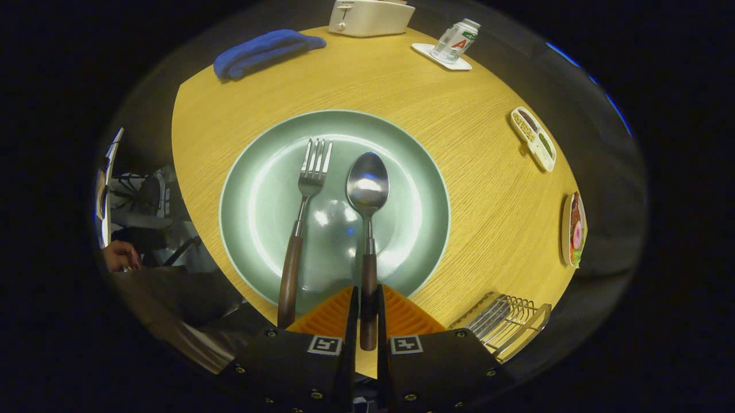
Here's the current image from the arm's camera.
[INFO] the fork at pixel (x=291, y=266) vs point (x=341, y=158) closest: the fork at pixel (x=291, y=266)
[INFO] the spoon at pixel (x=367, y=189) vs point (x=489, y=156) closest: the spoon at pixel (x=367, y=189)
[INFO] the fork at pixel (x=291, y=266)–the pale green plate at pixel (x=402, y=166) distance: 5.8 inches
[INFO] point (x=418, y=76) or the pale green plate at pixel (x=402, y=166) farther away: point (x=418, y=76)
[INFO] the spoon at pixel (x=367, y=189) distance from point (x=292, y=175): 2.9 inches
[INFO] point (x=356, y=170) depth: 6.8 inches
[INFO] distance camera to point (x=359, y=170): 6.8 inches
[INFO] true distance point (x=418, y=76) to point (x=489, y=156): 7.7 inches
